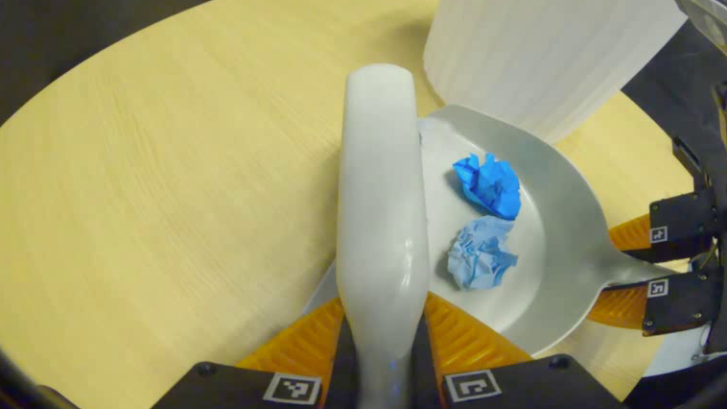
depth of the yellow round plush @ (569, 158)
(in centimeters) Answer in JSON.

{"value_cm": null}

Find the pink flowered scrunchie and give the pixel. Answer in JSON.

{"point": null}

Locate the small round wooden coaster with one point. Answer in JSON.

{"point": null}

